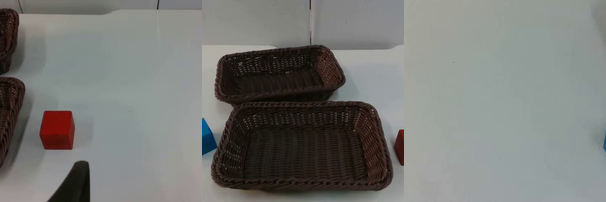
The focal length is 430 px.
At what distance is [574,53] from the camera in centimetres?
57.5

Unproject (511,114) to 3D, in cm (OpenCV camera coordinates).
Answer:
(0.8, 1.6, 51.4)

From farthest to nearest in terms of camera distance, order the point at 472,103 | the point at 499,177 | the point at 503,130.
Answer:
the point at 472,103 > the point at 503,130 > the point at 499,177

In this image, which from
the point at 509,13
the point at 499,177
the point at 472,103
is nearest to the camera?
the point at 499,177

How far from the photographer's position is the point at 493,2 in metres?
0.665

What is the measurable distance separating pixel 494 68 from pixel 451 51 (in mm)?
70

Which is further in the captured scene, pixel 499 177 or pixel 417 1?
pixel 417 1

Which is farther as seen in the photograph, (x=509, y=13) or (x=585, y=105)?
(x=509, y=13)

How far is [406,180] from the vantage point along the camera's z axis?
1.532ft

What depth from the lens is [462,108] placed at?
1.735 feet

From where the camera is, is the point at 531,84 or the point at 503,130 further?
the point at 531,84

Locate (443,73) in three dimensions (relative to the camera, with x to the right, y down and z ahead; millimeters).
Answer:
(-80, -37, 572)

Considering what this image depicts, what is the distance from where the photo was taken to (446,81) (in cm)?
56.2

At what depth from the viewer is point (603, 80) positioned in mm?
537

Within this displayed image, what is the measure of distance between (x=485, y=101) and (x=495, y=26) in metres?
0.144

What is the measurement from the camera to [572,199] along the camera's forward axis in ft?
1.416

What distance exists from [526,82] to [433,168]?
16.1 centimetres

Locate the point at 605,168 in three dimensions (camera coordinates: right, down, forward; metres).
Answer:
(0.106, 0.072, 0.452)

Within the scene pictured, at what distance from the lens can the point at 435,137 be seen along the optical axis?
1.650 ft

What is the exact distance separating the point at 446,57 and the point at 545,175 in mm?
231

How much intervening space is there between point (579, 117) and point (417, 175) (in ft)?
0.639

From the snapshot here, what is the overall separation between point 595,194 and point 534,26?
27.8 centimetres

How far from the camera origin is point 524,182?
45.0 cm
